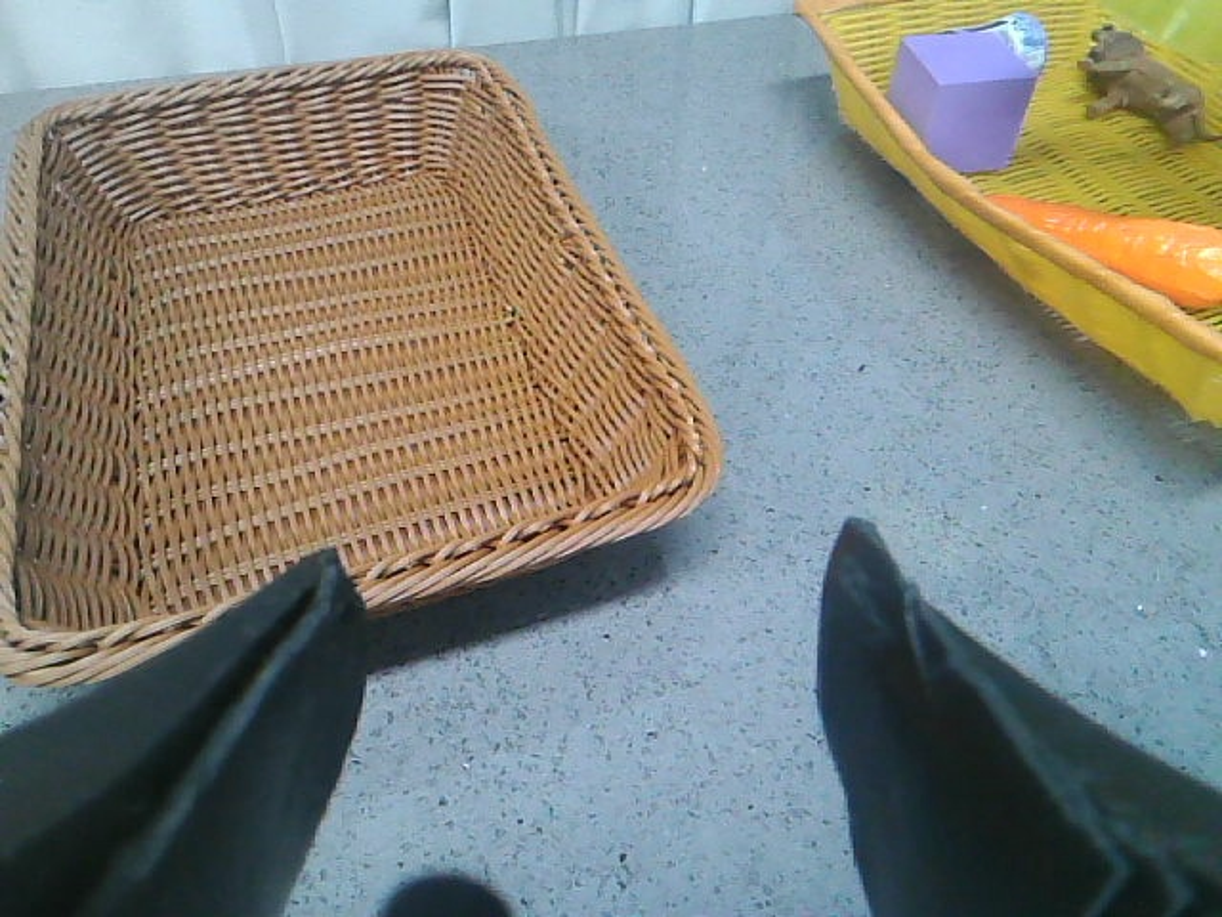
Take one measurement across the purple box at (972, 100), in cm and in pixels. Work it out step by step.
Real size ~ 7.8 cm
Endpoints: (893, 76), (1024, 117)
Apparent size = sqrt((1024 - 893)**2 + (117 - 76)**2) = 137 px
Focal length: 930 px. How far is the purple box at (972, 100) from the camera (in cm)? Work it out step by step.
Distance from the camera = focal length * real size / apparent size = 930 * 7.8 / 137 = 52.9 cm
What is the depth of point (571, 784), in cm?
31.1
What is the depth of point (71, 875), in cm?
6.1
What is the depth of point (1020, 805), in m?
0.07
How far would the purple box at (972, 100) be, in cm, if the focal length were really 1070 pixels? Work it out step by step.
Distance from the camera = focal length * real size / apparent size = 1070 * 7.8 / 137 = 60.9 cm
